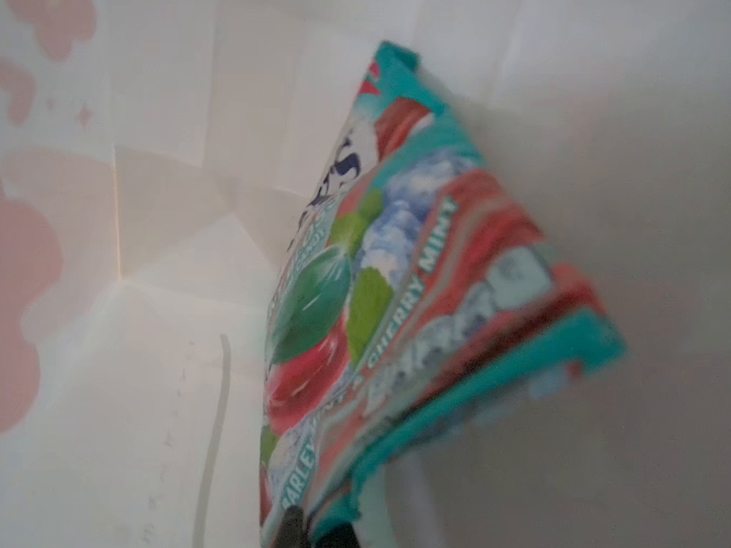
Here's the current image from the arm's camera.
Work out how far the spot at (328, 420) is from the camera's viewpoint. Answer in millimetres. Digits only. 92
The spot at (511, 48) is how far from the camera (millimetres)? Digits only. 101
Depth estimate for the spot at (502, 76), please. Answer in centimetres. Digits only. 10.4
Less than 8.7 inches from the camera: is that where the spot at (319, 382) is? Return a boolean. true
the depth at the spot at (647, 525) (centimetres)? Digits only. 8.5
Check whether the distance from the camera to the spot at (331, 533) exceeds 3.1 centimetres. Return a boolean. true
